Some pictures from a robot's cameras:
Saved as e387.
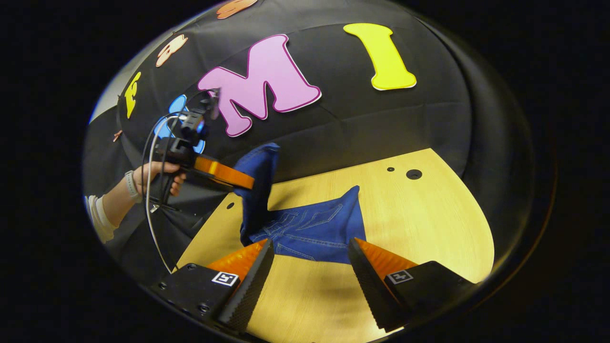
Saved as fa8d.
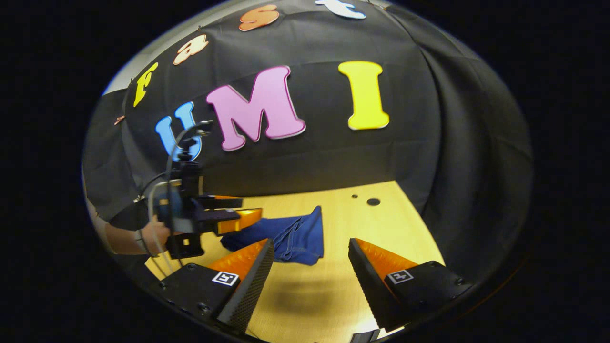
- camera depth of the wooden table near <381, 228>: 39 centimetres
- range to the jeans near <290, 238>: 41 centimetres
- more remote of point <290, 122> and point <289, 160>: point <289, 160>
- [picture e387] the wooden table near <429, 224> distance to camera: 24 centimetres
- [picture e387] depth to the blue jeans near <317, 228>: 36 centimetres
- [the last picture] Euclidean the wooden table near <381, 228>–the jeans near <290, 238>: 27 centimetres
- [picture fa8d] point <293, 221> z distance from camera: 55 centimetres
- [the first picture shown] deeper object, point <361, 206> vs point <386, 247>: point <361, 206>
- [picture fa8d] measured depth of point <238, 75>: 44 centimetres
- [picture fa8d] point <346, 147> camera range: 55 centimetres
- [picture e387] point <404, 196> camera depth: 35 centimetres
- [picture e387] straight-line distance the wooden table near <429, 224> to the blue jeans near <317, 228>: 28 centimetres
